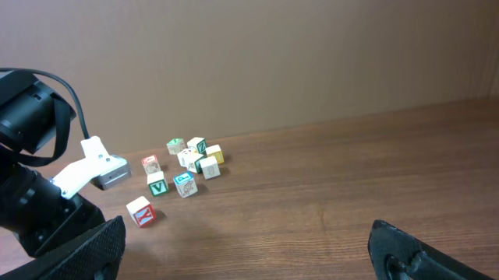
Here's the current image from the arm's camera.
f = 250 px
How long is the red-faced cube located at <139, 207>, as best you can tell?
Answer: around 1.7in
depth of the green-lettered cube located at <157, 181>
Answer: around 17.8in
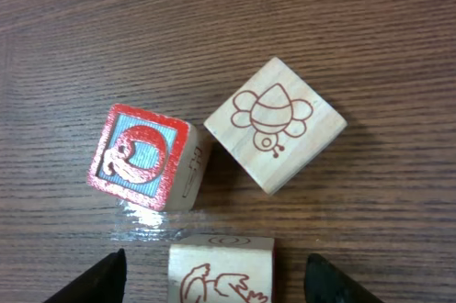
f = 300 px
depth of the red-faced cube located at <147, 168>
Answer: around 3.7in
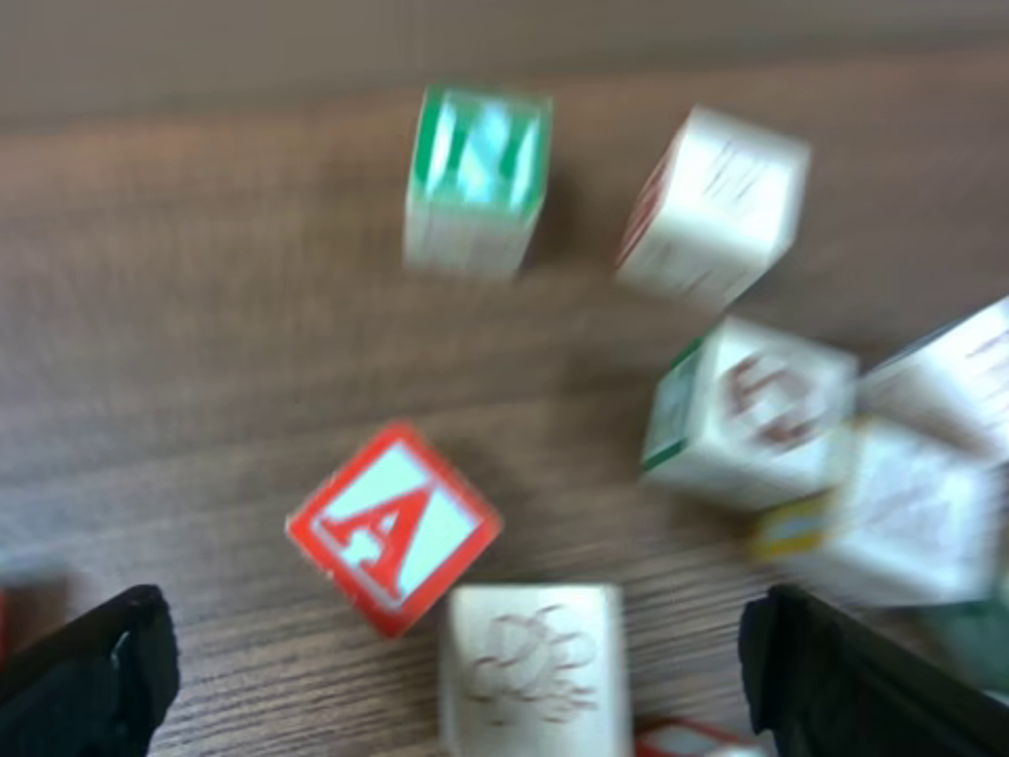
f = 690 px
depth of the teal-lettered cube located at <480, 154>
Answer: around 6.5in
